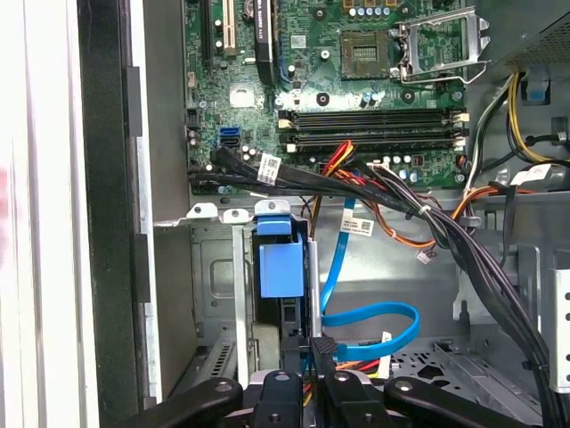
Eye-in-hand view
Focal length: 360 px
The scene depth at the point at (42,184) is 13.1 inches.
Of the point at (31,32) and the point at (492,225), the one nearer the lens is the point at (492,225).
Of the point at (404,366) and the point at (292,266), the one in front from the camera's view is the point at (292,266).
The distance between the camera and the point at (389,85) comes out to 12.2 inches.
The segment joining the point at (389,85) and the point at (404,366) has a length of 9.5 inches.
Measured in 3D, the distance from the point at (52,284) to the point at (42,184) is 3.8 inches.
